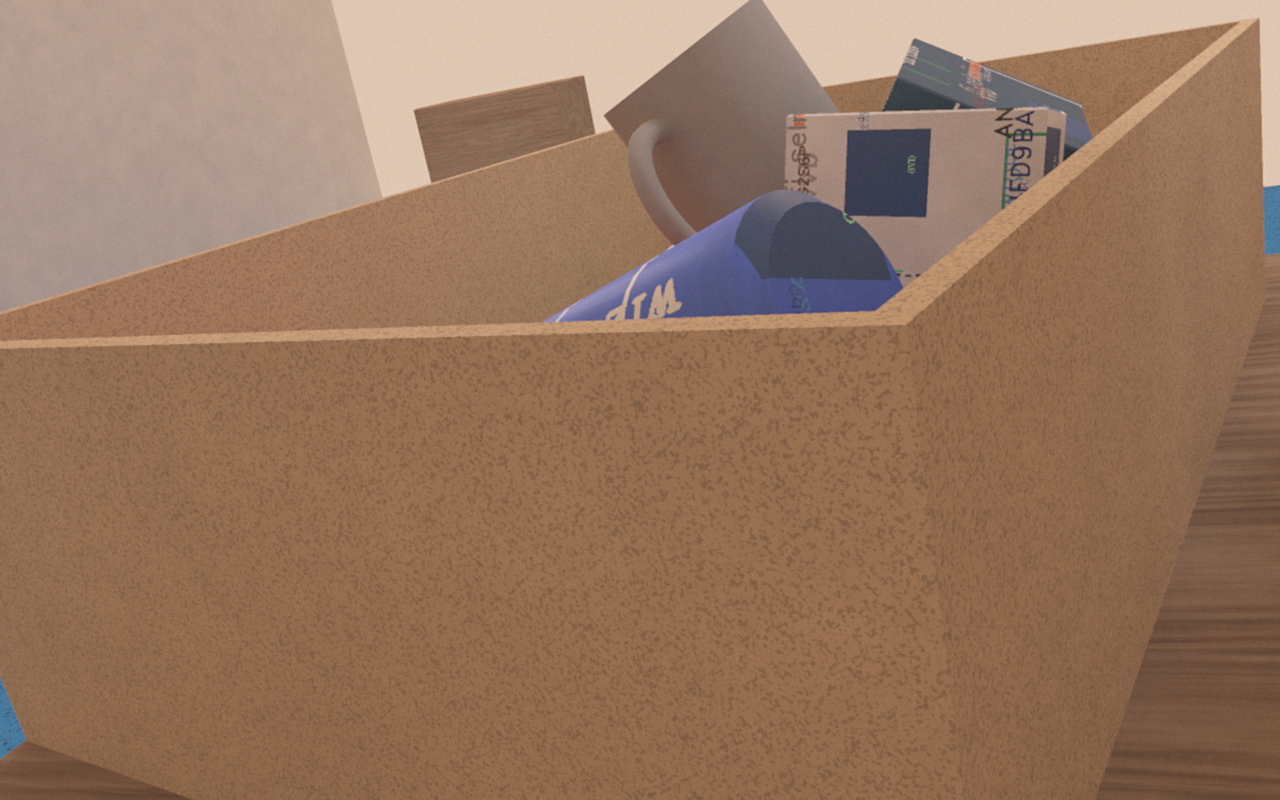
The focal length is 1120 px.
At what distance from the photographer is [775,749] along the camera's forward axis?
0.784ft

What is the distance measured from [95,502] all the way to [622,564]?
207 millimetres

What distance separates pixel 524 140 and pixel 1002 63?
98.51 inches

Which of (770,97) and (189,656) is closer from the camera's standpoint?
(189,656)

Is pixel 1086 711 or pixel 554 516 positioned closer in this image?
pixel 554 516

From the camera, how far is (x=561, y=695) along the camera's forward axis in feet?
0.887

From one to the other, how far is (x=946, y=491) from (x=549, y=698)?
0.118 m

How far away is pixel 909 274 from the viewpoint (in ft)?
1.261

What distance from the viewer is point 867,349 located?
0.194 metres

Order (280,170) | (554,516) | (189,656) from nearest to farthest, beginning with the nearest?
(554,516) < (189,656) < (280,170)

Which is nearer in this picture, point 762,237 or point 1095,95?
point 762,237

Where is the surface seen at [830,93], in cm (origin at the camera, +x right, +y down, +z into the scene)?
(13.6, -21.9, 79.7)

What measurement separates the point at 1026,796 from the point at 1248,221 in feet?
1.569

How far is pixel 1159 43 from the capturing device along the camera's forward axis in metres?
0.676

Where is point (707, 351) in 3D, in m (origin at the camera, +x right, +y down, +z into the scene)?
(0.013, -0.009, 0.212)

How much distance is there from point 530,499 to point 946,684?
9.8cm

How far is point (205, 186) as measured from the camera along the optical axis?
454.4 centimetres

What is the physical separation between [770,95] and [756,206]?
0.646 feet

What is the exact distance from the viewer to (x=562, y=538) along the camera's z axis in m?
0.251

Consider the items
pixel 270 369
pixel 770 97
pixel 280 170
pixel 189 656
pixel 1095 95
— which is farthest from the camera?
pixel 280 170

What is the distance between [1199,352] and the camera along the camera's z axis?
470 millimetres

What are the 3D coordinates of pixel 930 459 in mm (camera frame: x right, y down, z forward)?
(52, 11, 199)

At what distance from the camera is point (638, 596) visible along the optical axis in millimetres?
245
